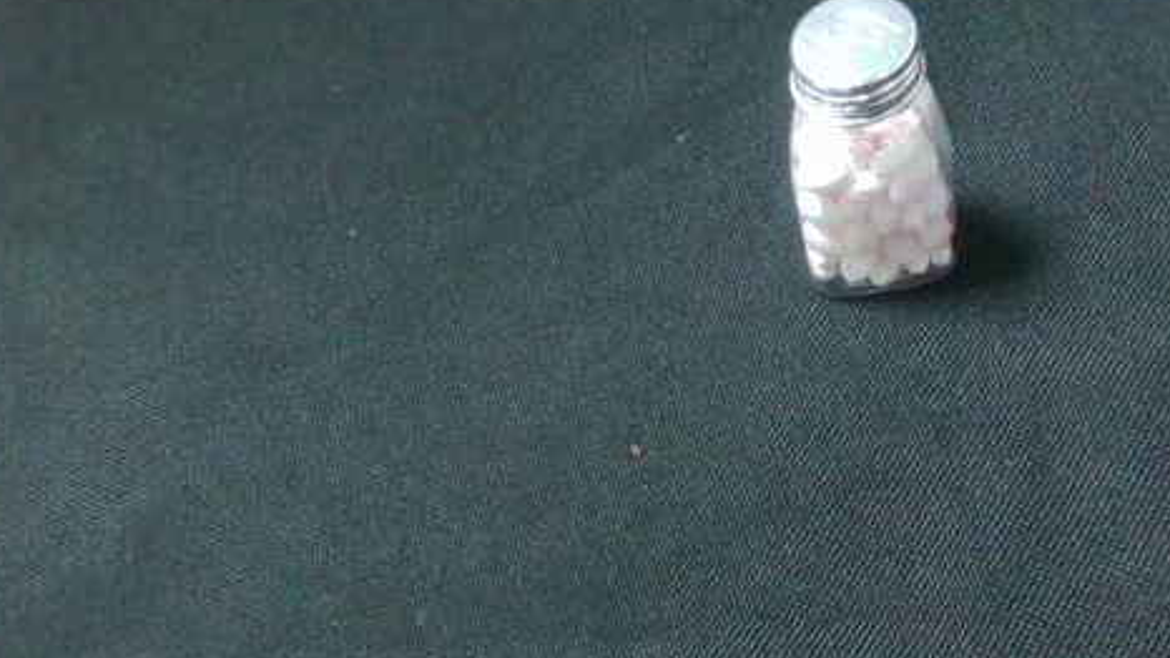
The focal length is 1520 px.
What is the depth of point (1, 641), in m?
0.45
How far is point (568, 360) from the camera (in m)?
0.46
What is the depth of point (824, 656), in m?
0.39
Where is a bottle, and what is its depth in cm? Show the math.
Position in the image: (872, 149)
Opposite edges: (793, 147), (951, 140)
Size in pixels = sqrt((951 - 793)^2 + (147 - 140)^2) = 158 px
True size: about 4.2 cm
Distance = focal length * true size / size in pixels = 1520 * 4.2 / 158 = 40.4 cm
